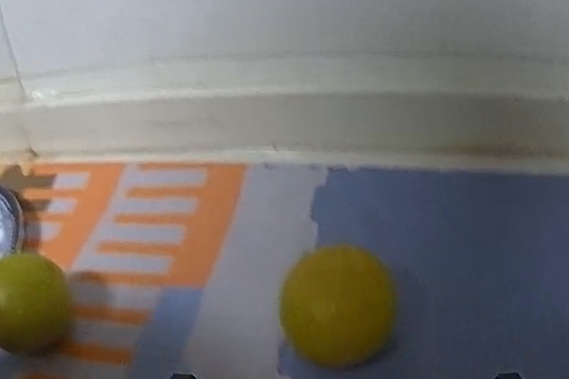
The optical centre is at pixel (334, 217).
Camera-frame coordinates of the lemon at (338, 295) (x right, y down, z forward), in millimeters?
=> (-2, 23, 212)
